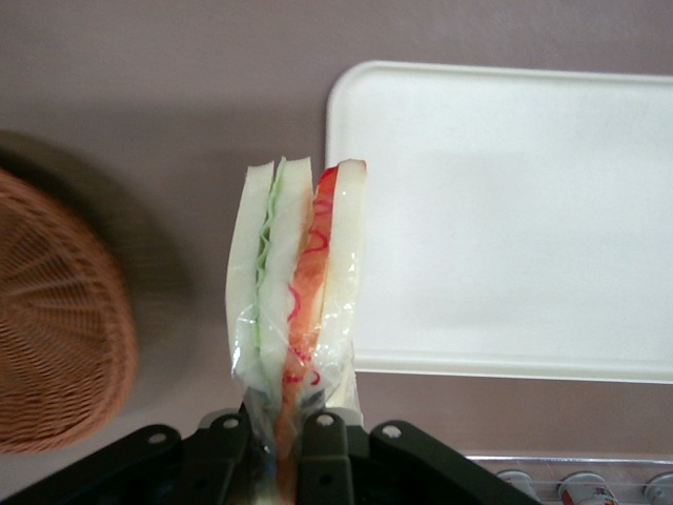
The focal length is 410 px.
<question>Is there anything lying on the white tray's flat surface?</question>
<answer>No, it's empty.</answer>
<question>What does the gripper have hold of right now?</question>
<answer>It is holding a sandwich in clear plastic wrapping.</answer>
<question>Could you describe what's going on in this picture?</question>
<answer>A black gripper holds a sandwich in clear wrapping above a plain grayish-brown surface. A white rectangular tray lies to the right and a round brown wicker basket is on the left. At the bottom right, part of a clear container with some cylindrical items in it is visible.</answer>
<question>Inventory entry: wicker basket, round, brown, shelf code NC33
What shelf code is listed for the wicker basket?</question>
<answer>NC33</answer>
<question>Tell me how far it is between point 502,46 and the sandwich at 297,300. Give it in cm. Reply in plain English.</question>
<answer>The distance separating point 502,46 and the sandwich at 297,300 is roughly 25 cm.</answer>
